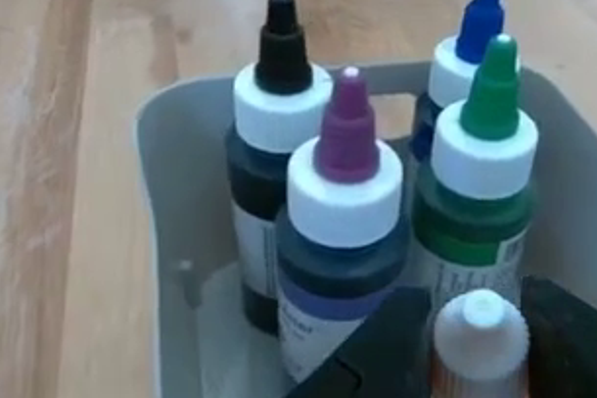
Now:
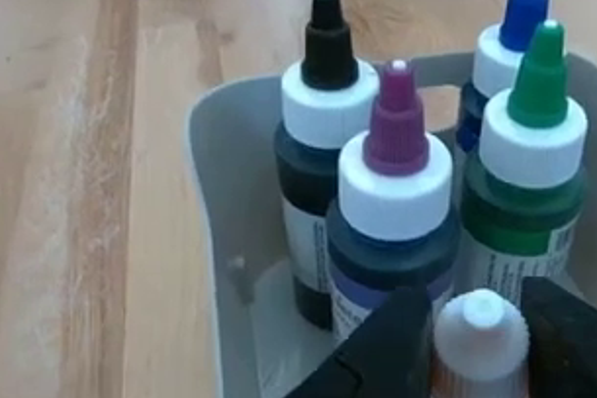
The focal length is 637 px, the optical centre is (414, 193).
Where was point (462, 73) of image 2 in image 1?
[417, 83]
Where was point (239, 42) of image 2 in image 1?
[195, 40]
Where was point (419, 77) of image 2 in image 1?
[371, 85]
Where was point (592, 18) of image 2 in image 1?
[550, 33]
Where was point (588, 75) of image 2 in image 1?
[541, 89]
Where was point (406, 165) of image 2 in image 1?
[356, 173]
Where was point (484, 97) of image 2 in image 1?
[438, 107]
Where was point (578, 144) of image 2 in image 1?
[528, 157]
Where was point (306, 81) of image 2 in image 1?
[259, 84]
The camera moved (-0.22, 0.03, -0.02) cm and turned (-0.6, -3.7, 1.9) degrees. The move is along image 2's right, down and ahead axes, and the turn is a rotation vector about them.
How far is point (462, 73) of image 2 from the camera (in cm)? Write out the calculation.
In image 1: (417, 83)
Lens distortion: small
Corrected for the turn = (417, 83) rotated by (0.6, 3.7, -1.9) degrees = (454, 75)
Parallax in x = 454 − 462 = -8 px, too small to triangulate
Depth ≈ 21.7 cm
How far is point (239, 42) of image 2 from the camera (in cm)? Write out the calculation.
In image 1: (195, 40)
Lens distortion: small
Corrected for the turn = (195, 40) rotated by (0.6, 3.7, -1.9) degrees = (235, 43)
Parallax in x = 235 − 239 = -4 px, too small to triangulate
Depth ≈ 38.5 cm
